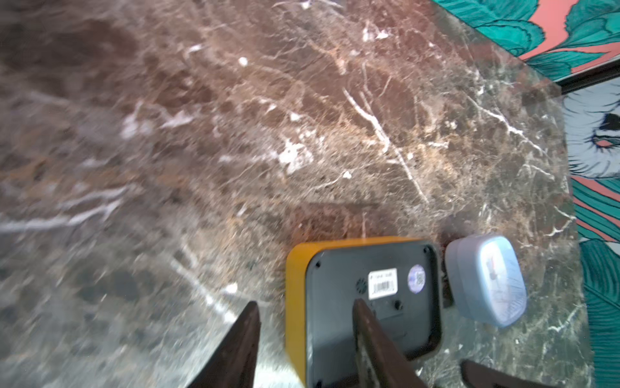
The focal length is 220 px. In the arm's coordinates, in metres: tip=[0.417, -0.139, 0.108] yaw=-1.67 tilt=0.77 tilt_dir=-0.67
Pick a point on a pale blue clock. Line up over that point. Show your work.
Pale blue clock: pixel (485, 278)
Spot straight below the gripper: (253, 273)
Offset right in the picture ≈ 0.246 m
Offset up in the picture ≈ -0.021 m
Picture right, in the arm's axes = (cos(yaw), sin(yaw)) = (cos(-1.67), sin(-1.67)) = (-0.099, -0.995)
Picture up, in the arm's axes = (-sin(yaw), cos(yaw)) = (0.995, -0.099)
Move = offset right * picture right + offset up * picture up = 0.246 * (-0.099, -0.995) + (-0.021) * (0.995, -0.099) = (-0.045, -0.243) m
Goal = tip + move = (0.417, -0.139) + (-0.045, -0.243) = (0.372, -0.382) m
Distance to move = sqrt((-0.045)^2 + (-0.243)^2) = 0.247 m
Already lined up (within 0.02 m)? 0.247 >= 0.02, so no
